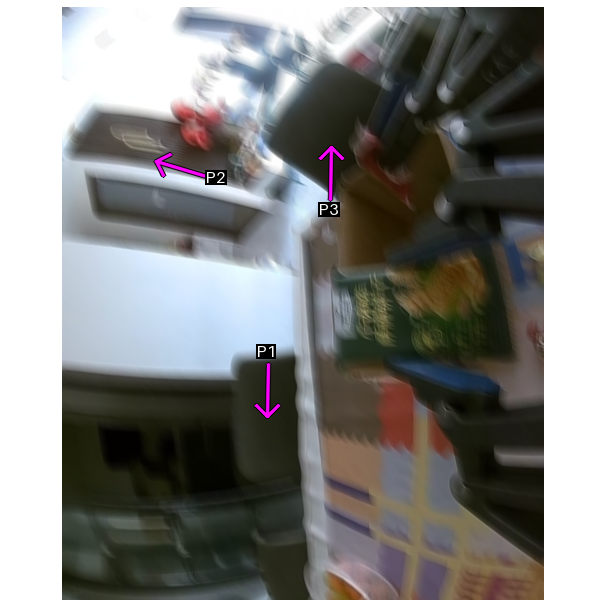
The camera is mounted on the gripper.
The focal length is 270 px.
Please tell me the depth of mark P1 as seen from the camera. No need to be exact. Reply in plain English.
Mark P1 has a depth from the camera of 66 cm.

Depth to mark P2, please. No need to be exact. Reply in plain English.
Mark P2 has a depth from the camera of 189 cm.

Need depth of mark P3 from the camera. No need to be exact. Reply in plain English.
The z-distance from the camera to mark P3 is 70 cm.

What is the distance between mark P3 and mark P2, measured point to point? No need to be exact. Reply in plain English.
Between mark P3 and mark P2, the distance is 204 cm.

